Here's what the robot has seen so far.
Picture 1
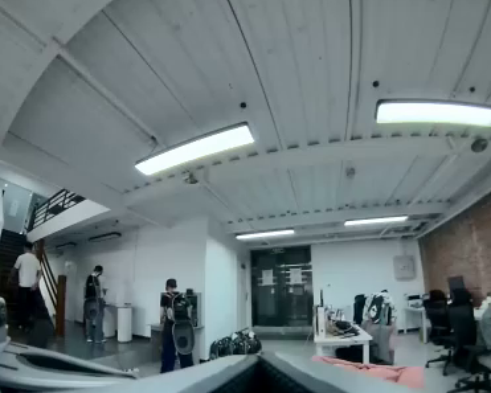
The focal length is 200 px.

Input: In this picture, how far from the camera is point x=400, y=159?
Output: around 2.33 m
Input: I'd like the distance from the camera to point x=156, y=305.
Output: around 3.37 m
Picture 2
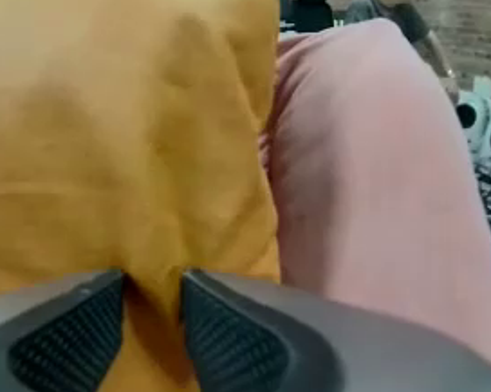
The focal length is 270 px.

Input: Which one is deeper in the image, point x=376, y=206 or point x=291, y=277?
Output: point x=291, y=277
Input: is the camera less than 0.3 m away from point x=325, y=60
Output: yes
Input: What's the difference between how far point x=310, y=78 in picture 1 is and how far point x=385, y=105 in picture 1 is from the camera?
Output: around 0.31 m
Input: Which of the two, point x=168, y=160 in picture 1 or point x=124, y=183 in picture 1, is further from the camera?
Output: point x=124, y=183 in picture 1
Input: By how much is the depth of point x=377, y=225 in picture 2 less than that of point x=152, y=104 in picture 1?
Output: 1.63 m
